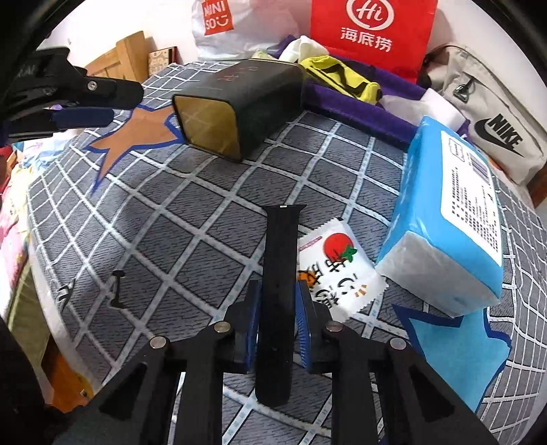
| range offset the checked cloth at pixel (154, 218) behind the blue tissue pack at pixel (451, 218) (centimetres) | 5.9 |
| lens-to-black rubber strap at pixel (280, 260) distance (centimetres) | 13.2 |
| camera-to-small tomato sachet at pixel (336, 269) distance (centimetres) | 13.1 |
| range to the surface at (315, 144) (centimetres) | 19.1 |
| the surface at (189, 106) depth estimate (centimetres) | 14.5 |
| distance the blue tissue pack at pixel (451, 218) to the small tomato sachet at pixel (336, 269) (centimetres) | 7.9 |
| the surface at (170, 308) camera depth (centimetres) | 11.8 |
